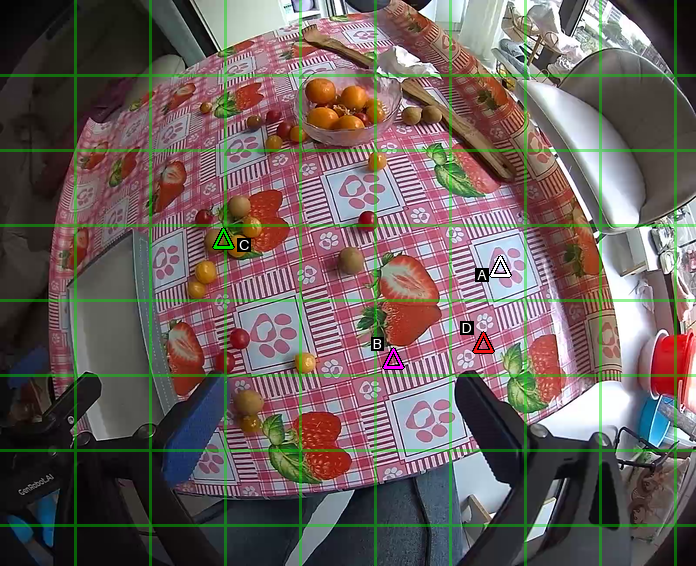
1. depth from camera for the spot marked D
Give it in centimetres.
Approx. 23.5 cm.
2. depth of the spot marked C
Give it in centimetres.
Approx. 26.2 cm.
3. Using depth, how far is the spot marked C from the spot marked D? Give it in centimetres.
Approx. 28.8 cm.
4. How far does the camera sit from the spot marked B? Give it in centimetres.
Approx. 24.2 cm.
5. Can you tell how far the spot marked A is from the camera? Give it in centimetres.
Approx. 24.4 cm.
